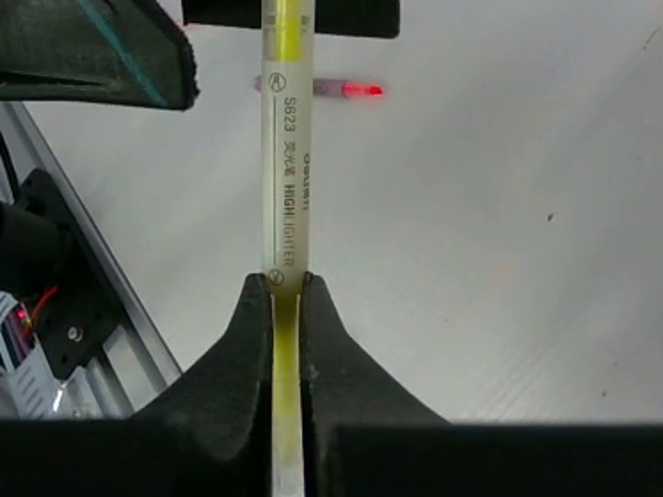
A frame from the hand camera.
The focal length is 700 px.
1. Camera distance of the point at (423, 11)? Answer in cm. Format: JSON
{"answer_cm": 41.1}
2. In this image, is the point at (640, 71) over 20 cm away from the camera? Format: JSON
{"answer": true}
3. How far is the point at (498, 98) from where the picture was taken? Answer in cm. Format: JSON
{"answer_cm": 36.5}
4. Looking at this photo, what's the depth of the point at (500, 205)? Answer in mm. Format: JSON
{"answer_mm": 346}
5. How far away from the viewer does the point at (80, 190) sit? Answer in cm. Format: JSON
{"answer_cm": 55.3}
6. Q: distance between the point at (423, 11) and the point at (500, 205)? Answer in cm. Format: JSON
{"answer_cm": 14.0}
